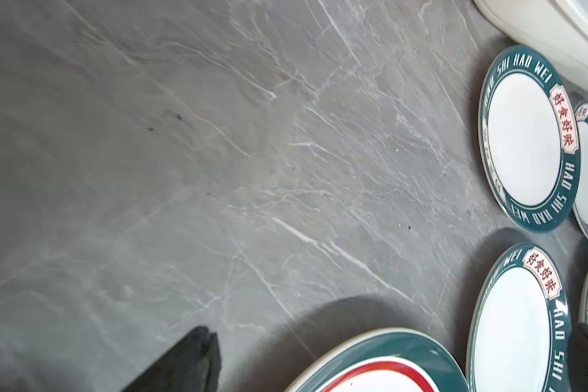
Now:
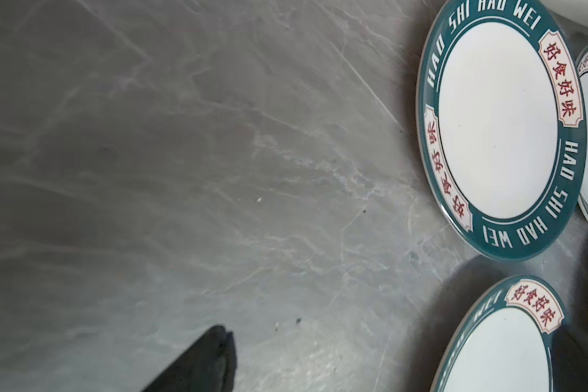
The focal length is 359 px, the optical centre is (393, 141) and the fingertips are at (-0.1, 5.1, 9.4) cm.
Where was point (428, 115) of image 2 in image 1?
[484, 124]
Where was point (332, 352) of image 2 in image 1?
[424, 255]
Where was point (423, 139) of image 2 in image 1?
[481, 137]
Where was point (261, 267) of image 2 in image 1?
[395, 188]
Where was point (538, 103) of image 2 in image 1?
[547, 132]
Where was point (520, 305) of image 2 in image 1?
[532, 270]
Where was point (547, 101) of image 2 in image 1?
[554, 132]
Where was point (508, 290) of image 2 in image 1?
[525, 253]
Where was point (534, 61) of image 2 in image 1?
[546, 103]
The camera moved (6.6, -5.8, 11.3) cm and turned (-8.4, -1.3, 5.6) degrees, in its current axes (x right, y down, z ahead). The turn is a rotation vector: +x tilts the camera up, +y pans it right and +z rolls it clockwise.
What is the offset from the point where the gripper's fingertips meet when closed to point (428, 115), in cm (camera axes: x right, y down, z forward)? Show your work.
Match in image 1: (484, 124)
Lens distortion: small
Corrected for the turn = (484, 124) rotated by (8.4, 1.3, -5.6) degrees = (490, 61)
Shift in x = 490 − 428 = 62 px
Pixels from centre = 490 − 393 = 97 px
Depth = (focal length × move right − pixels from centre × move ahead) ÷ shift = (359 × 6.6 − 97 × 11.3) ÷ 62 = (2369.4 − 1096.1) ÷ 62 = 1273.3 ÷ 62 = 20.5 cm
Right of the camera = (x − centre x) × depth ÷ focal length = (428 − 393) × 20.5 ÷ 359 = 2.0 cm
Down from the camera = (y − centre y) × depth ÷ focal length = (115 − 141) × 20.5 ÷ 359 = -1.5 cm
Offset = (right, down, depth) − fingertips = (2.0, -1.5, 20.5) − (-0.1, 5.1, 9.4) = (2.1, -6.6, 11.1) cm
Between the fingers? no
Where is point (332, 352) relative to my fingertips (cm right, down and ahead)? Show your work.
Match in image 1: (424, 255)
Lens distortion: small
Corrected for the turn = (424, 255) rotated by (8.4, 1.3, -5.6) degrees = (439, 196)
Shift in y = 196 − 352 = -156 px
Pixels from centre = 196 − 141 = 55 px
Depth = (focal length × move down − pixels from centre × move ahead) ÷ shift = (359 × (-5.8) − 55 × 11.3) ÷ (-156) = (-2082.2 − 621.5) ÷ (-156) = -2703.7 ÷ (-156) = 17.3 cm
Right of the camera ≈ -2.9 cm
Down from the camera ≈ 9.5 cm
Offset = (right, down, depth) − fingertips = (-2.9, 9.5, 17.3) − (-0.1, 5.1, 9.4) = (-2.8, 4.4, 7.9) cm
Between the fingers? no
